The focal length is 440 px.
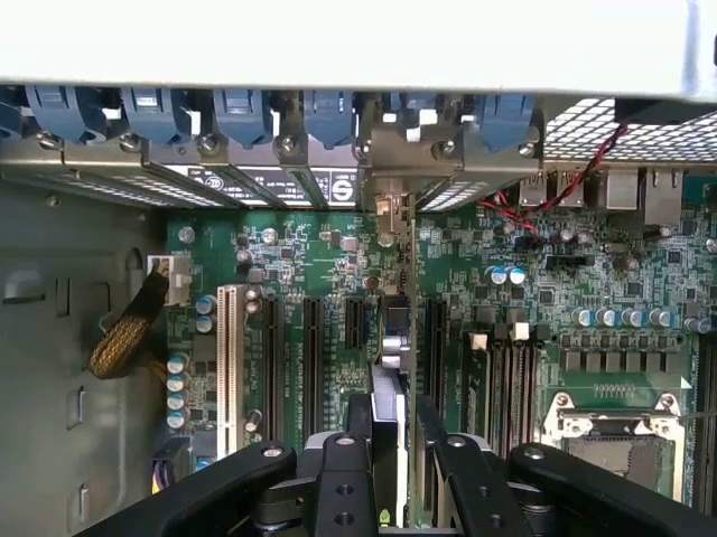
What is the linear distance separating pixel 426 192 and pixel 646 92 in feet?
0.271

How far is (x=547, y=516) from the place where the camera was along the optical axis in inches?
3.74

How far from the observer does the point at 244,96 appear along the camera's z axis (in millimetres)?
96

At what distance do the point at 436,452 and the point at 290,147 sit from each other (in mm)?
84

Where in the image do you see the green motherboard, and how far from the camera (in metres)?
[325, 256], 0.223 metres

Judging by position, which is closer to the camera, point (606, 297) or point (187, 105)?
point (187, 105)

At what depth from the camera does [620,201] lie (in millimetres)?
196

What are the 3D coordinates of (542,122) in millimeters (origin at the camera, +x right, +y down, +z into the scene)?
(47, -39, 112)

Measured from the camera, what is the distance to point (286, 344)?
0.733 ft

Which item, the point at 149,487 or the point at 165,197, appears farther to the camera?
the point at 149,487

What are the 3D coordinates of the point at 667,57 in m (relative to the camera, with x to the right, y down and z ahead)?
(0.051, -0.035, 0.071)

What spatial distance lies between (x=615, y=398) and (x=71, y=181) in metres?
0.258

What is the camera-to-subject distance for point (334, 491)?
0.084 m

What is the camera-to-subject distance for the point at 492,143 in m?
0.104

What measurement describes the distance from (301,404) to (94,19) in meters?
0.189

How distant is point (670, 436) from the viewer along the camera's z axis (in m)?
0.226

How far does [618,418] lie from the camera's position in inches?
8.67

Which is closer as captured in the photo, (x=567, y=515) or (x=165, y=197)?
(x=567, y=515)
